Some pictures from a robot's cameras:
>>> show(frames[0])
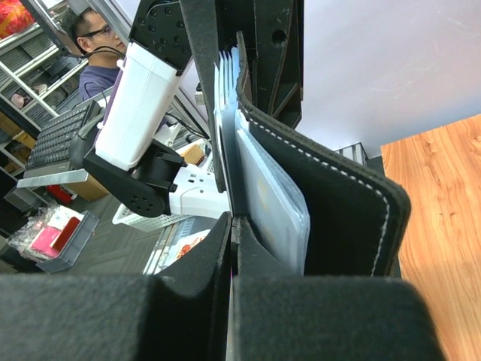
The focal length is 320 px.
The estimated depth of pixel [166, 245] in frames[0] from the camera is 35 inches.
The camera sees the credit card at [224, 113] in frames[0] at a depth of 5 inches.
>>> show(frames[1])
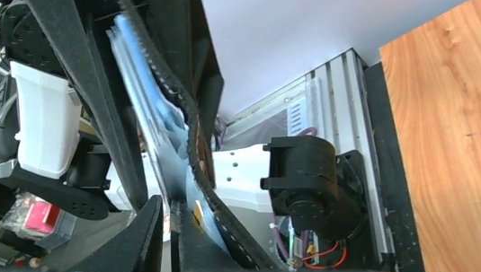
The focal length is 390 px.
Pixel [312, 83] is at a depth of 28 inches.
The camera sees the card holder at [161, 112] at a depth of 5 inches.
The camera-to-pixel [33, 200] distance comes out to 129 inches.
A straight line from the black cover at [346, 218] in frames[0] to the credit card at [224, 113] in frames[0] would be 2 inches long.
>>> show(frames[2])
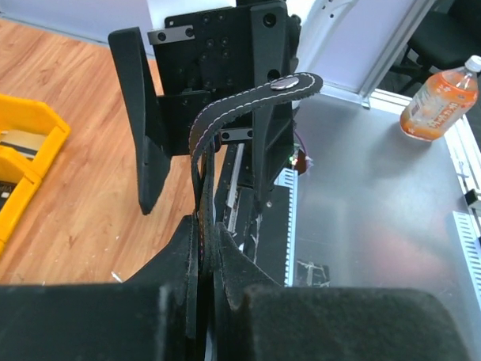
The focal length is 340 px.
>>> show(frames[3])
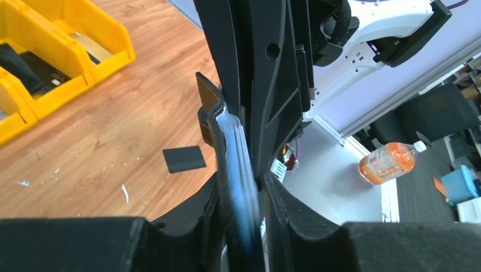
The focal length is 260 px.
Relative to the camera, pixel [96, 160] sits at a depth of 18 inches.
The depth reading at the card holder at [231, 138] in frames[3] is 4 inches.
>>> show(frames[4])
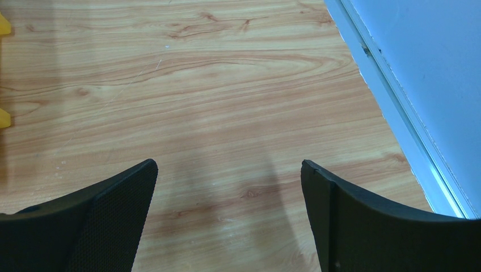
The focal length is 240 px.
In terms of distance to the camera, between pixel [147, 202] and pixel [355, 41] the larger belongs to pixel [355, 41].
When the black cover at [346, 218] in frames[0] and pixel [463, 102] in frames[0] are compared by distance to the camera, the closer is the black cover at [346, 218] in frames[0].
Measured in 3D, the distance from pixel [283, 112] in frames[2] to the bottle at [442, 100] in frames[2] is 27 inches.
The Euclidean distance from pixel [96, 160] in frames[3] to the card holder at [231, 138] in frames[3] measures 16 inches.
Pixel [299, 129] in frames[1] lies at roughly 26 inches from the camera.
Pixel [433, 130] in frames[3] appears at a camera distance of 85 inches.
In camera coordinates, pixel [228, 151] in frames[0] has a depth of 5 inches.
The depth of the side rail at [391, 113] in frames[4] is 10 inches.
